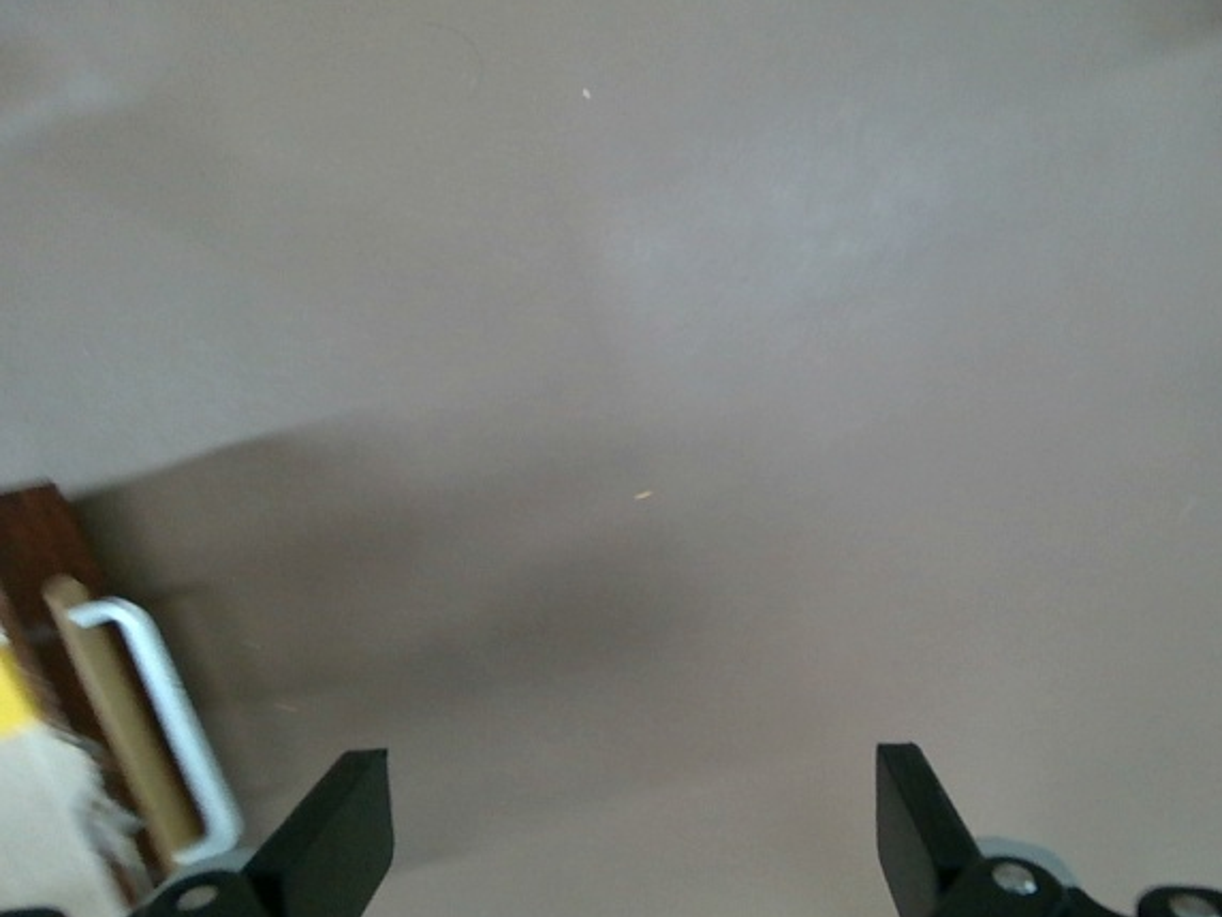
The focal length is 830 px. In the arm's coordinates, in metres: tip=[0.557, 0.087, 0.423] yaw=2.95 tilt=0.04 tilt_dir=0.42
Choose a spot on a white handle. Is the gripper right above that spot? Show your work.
White handle: at (159, 676)
Going straight down, the gripper lands at: (689, 459)
Error right in the picture: about -0.310 m
Error up in the picture: about -0.109 m
Picture right, in the arm's axes = (cos(yaw), sin(yaw)) = (cos(2.95), sin(2.95)) = (-0.982, 0.190)
Picture up, in the arm's axes = (-sin(yaw), cos(yaw)) = (-0.190, -0.982)
Move = error right * picture right + error up * picture up = -0.310 * (-0.982, 0.190) + (-0.109) * (-0.190, -0.982) = (0.325, 0.048) m
Goal = tip + move = (0.557, 0.087) + (0.325, 0.048) = (0.882, 0.135) m
Distance to move = sqrt(0.325^2 + 0.048^2) = 0.329 m
Lined up (within 0.02 m)? 0.329 >= 0.02, so no
